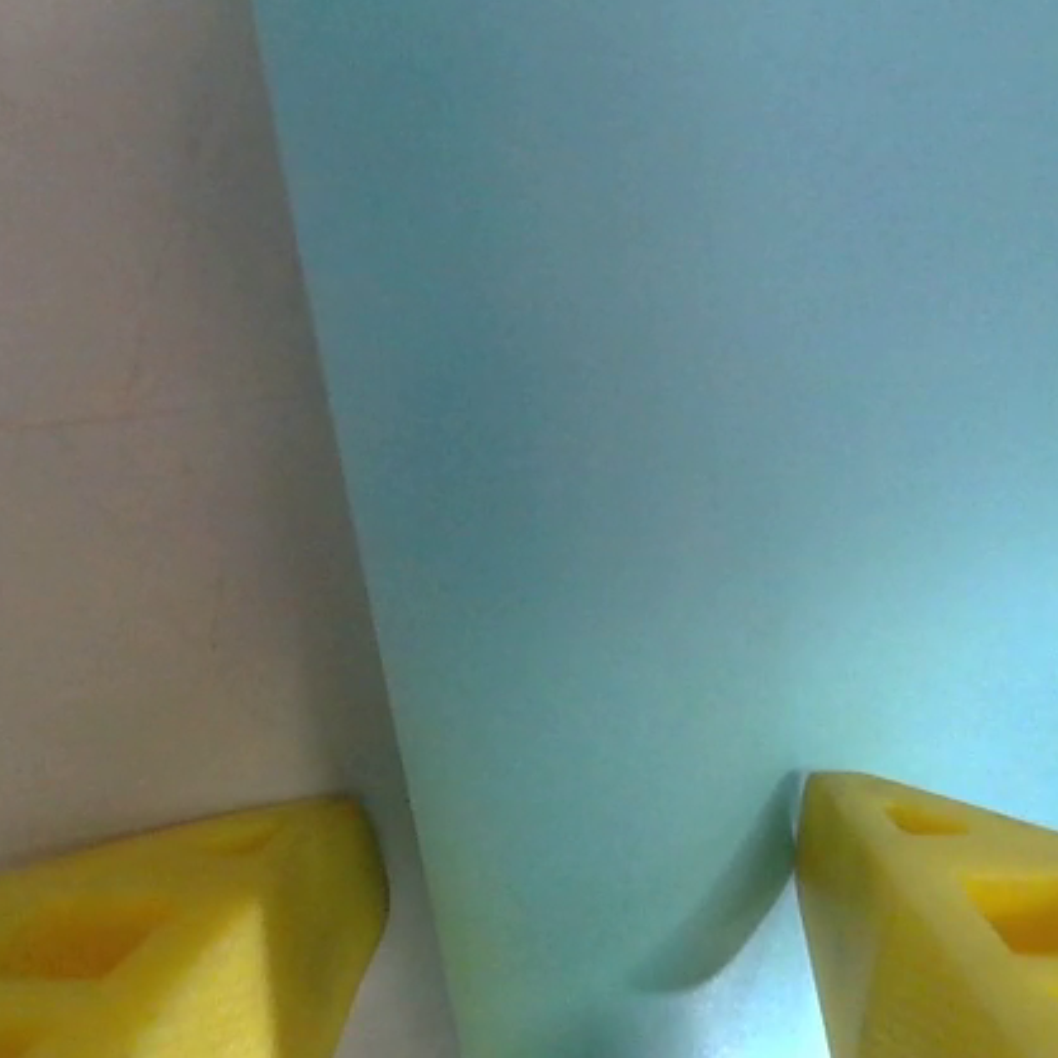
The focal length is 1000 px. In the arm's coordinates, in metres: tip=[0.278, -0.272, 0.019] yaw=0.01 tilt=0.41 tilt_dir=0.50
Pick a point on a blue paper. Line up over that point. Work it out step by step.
Blue paper: at (740, 188)
Spot straight below the gripper: (559, 824)
Offset right in the image ~ 0.017 m
Offset up in the image ~ 0.057 m
Image right, in the arm's axes = (cos(yaw), sin(yaw)) = (cos(0.01), sin(0.01)) = (1.000, 0.010)
Image up, in the arm's axes = (-sin(yaw), cos(yaw)) = (-0.010, 1.000)
Move = offset right * image right + offset up * image up = 0.017 * (1.000, 0.010) + 0.057 * (-0.010, 1.000) = (0.016, 0.057) m
Target = tip + move = (0.278, -0.272) + (0.016, 0.057) = (0.294, -0.215) m
Distance to move = sqrt(0.016**2 + 0.057**2) = 0.059 m
Lined up already (within 0.02 m)? 0.059 >= 0.02, so no
